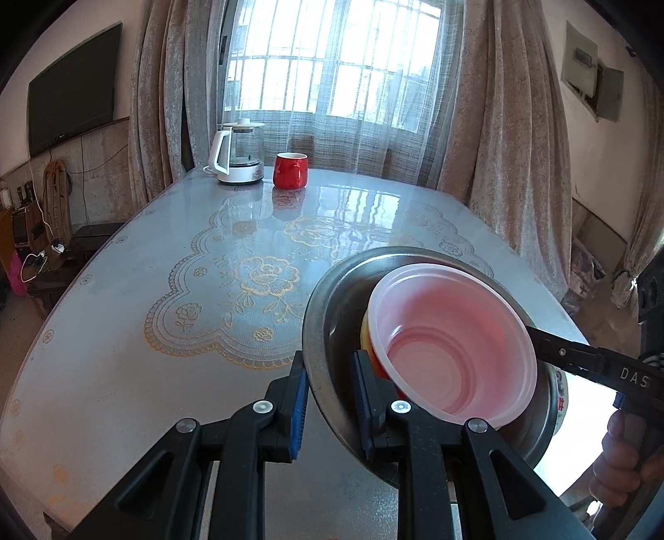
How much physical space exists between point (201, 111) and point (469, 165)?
3.793 feet

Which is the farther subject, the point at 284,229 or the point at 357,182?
the point at 357,182

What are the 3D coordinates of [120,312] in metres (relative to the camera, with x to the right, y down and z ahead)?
(-0.264, 0.029, 0.240)

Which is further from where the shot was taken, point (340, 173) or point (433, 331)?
point (340, 173)

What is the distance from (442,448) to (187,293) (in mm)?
314

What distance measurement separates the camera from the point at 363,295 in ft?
0.506

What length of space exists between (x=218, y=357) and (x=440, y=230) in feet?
1.789

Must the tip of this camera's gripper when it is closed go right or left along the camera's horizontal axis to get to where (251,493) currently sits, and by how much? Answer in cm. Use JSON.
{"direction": "left", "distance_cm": 1.8}

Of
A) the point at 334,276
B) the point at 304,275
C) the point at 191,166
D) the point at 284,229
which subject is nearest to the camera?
the point at 334,276

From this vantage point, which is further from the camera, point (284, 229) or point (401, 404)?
point (284, 229)

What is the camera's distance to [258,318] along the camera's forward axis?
10.93 inches

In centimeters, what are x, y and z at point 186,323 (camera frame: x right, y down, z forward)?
(-16.2, 3.8, 25.2)

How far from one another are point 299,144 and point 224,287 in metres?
0.948

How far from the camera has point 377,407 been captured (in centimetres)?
7.9

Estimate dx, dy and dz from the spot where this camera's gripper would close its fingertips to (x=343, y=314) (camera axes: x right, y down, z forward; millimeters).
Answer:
(7, -21, 10)

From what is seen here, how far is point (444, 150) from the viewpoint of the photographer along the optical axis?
0.916m

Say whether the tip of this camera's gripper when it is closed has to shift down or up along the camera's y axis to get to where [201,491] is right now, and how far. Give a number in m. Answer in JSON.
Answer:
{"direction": "down", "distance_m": 0.025}

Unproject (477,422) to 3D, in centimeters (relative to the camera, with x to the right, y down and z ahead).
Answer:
(4.9, 4.4, 6.6)

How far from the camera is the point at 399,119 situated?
92.9 centimetres

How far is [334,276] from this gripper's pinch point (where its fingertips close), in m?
0.046

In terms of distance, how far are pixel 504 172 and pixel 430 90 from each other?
19.45 inches

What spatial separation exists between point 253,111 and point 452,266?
1.084 metres

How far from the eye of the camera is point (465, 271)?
178 millimetres

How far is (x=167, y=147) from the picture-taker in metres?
0.784

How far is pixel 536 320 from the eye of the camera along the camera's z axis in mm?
353

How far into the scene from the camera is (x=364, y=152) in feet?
3.277

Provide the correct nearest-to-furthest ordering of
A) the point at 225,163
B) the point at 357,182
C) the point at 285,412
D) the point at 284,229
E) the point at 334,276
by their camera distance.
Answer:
the point at 285,412 → the point at 334,276 → the point at 284,229 → the point at 225,163 → the point at 357,182
